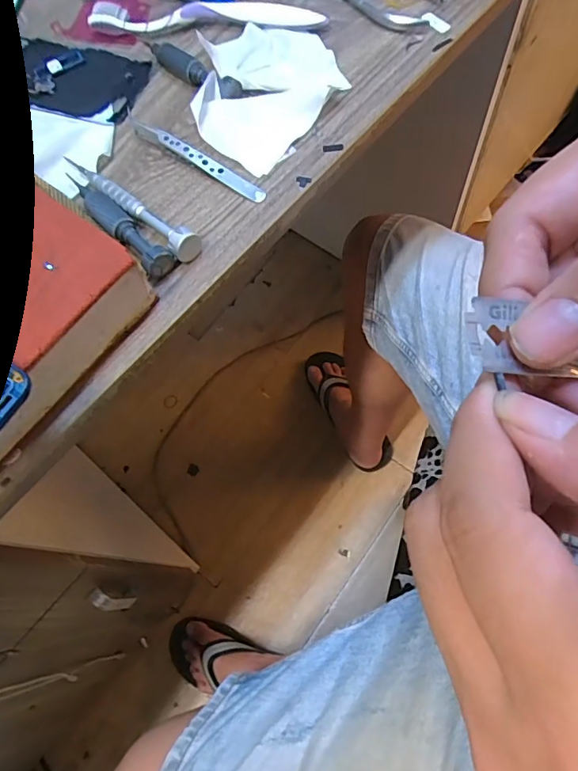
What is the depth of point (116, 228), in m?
0.291
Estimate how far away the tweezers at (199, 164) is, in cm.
31.8
